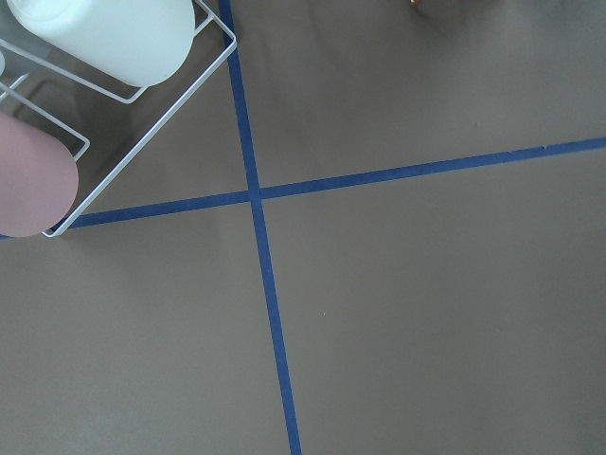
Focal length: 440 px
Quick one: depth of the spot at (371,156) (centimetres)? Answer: 38.8 centimetres
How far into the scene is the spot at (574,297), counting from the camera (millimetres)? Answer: 415 millimetres
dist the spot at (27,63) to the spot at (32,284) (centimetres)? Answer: 19.2 centimetres
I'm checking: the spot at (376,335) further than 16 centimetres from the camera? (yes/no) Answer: Yes
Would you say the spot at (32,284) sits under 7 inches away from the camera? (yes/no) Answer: No
